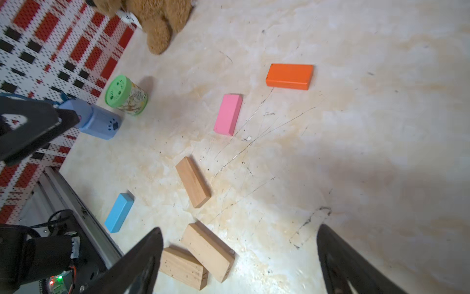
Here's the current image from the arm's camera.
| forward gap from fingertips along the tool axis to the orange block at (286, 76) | 0.19 m. |
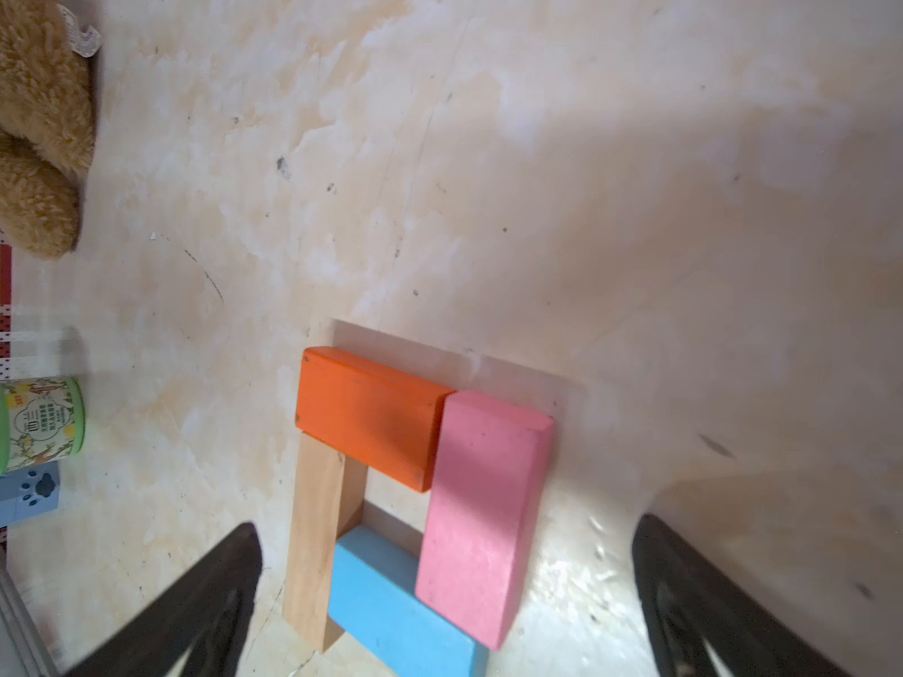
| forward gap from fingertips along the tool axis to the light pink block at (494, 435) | 0.02 m. |
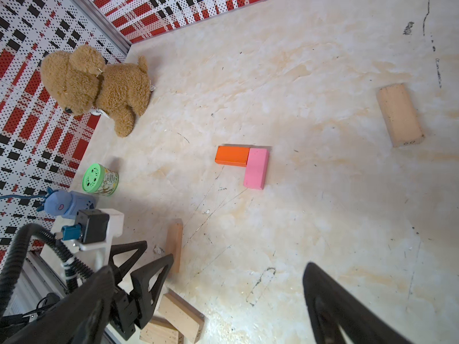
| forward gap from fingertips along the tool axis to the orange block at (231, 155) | 0.24 m. |
